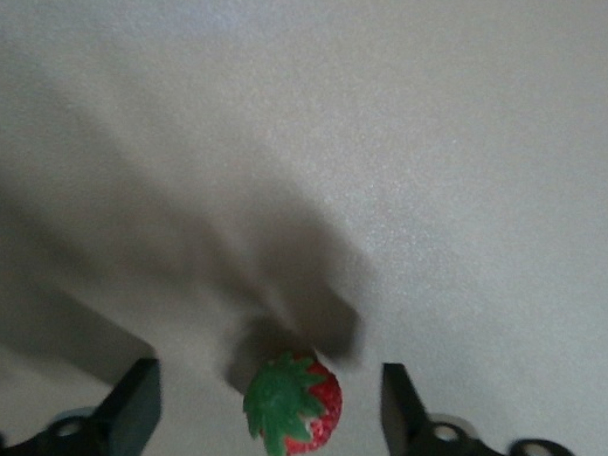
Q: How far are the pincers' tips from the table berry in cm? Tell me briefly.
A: Right now, the table berry is 3.5 centimeters from the gripper tips.
